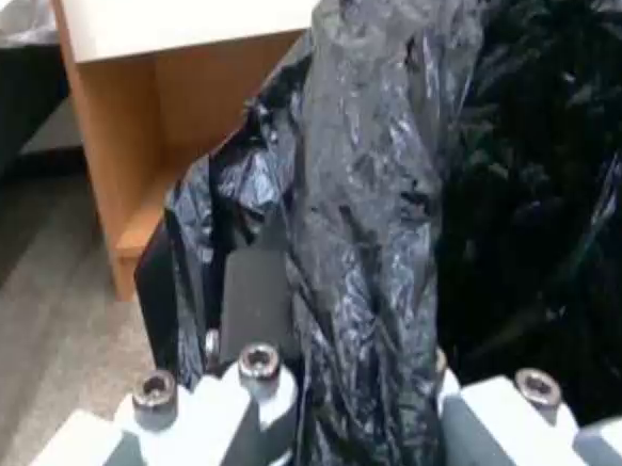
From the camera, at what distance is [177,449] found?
77 mm

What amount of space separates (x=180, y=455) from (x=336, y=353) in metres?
0.030

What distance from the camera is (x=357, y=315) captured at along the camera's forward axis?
9.3 centimetres

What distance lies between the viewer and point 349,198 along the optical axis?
0.326 feet

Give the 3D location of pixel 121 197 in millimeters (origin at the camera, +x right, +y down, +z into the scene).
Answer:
(-286, -39, 756)

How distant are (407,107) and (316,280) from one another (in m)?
0.032

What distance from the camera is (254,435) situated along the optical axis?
89mm

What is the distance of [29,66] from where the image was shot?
722 mm

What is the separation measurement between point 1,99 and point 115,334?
282 mm

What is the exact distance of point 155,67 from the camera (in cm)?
94.9

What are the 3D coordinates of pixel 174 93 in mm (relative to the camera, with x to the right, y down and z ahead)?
(-263, -200, 977)

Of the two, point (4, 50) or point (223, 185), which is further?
point (4, 50)

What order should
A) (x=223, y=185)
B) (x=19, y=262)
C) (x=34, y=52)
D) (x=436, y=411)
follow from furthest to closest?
(x=19, y=262), (x=34, y=52), (x=223, y=185), (x=436, y=411)

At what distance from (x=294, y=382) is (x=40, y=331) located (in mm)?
749

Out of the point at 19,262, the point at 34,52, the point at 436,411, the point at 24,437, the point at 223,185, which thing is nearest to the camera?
the point at 436,411

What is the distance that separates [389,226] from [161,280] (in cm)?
8.5

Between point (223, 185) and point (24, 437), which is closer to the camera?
point (223, 185)

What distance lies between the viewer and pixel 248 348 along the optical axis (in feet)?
0.320

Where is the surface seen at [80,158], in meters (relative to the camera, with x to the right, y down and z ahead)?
(-0.504, -0.122, 1.092)

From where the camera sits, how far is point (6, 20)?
621 mm

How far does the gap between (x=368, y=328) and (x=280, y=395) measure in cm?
1.8

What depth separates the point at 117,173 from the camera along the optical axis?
74.9cm

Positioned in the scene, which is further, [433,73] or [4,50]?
[4,50]
